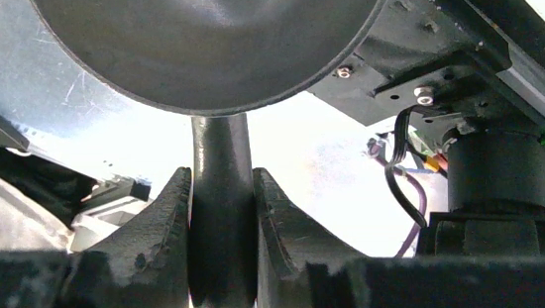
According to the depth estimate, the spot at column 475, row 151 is 13 inches from the camera.
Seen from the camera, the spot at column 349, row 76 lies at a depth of 12 inches.
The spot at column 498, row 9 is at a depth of 10 inches.
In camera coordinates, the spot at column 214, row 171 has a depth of 5 inches.
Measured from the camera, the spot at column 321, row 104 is 14 inches away.
